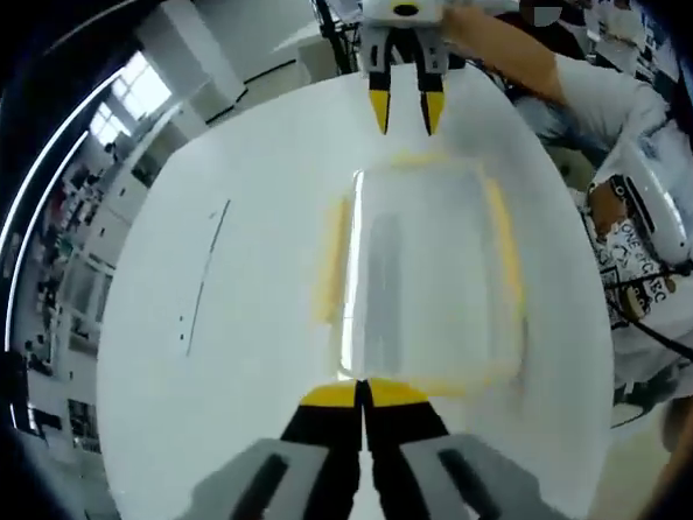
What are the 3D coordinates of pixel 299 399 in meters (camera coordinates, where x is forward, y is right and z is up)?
(0.238, -0.054, -0.153)

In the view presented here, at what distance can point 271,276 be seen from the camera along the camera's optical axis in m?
0.32

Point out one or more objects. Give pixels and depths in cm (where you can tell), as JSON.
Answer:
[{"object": "clear plastic storage box", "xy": [429, 272]}, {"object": "white printed shirt", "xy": [634, 236]}, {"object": "white table", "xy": [212, 359], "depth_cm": 29.6}]

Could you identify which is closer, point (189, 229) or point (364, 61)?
point (364, 61)

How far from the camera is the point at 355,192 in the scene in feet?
1.12

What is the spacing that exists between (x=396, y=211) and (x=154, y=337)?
50.0 cm

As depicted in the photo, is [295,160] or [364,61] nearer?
[364,61]

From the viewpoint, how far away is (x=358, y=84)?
52.0 cm

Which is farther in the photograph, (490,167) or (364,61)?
(490,167)

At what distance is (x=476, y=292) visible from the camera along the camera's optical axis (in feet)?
0.75

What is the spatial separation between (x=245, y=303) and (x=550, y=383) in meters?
0.38

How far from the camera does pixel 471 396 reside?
0.18 meters

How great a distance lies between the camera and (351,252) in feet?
0.98

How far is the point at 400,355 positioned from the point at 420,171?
0.803ft

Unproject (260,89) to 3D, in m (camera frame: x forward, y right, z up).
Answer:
(2.921, -1.340, 2.598)

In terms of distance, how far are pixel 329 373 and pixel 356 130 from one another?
0.40 meters

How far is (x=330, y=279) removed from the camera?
292 millimetres

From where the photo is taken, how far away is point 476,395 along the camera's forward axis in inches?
7.26
